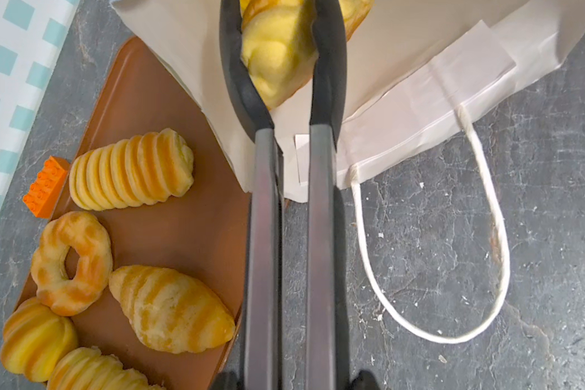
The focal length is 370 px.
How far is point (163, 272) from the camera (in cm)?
35.7
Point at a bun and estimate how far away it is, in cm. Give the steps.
Location: (37, 339)
Endpoints: (5, 324), (60, 357)
Apparent size = sqrt((60 - 5)**2 + (357 - 324)**2) = 64 px
True size ~ 6.9 cm
Distance from the camera = focal length * true size / apparent size = 370 * 6.9 / 64 = 39.9 cm
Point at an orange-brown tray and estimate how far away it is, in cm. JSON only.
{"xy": [191, 232], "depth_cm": 38.6}
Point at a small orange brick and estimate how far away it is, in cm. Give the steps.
Location: (47, 184)
Endpoints: (34, 214), (58, 157)
Apparent size = sqrt((58 - 34)**2 + (214 - 157)**2) = 62 px
True size ~ 6.9 cm
Distance from the camera = focal length * true size / apparent size = 370 * 6.9 / 62 = 41.2 cm
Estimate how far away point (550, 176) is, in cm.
28.8
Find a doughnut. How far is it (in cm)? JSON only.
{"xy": [72, 263], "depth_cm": 42.9}
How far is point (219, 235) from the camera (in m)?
0.375
